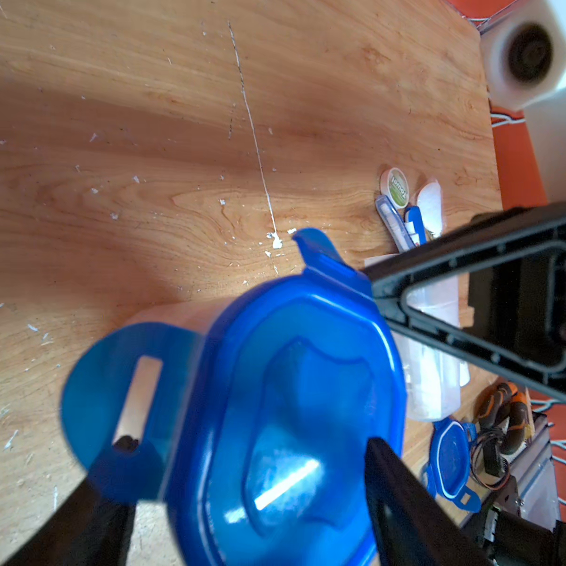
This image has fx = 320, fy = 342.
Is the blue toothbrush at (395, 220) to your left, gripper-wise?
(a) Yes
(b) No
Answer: b
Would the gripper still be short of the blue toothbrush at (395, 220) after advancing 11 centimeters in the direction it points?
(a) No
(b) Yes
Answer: b
